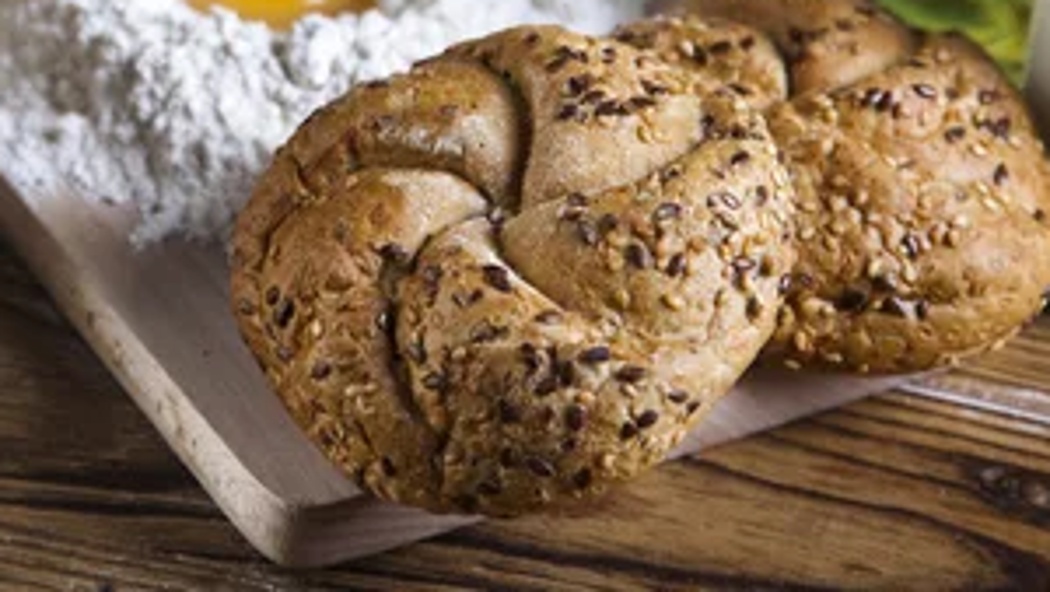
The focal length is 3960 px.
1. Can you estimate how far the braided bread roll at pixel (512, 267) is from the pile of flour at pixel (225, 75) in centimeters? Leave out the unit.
10.3
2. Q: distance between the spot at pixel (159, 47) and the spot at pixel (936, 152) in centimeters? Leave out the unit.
15.9
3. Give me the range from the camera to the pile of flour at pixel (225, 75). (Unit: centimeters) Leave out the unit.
81.0
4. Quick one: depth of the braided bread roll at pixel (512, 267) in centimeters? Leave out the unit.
72.6
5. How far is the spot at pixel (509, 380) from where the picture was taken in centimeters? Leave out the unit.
70.9
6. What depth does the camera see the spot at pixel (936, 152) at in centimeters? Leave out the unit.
76.9
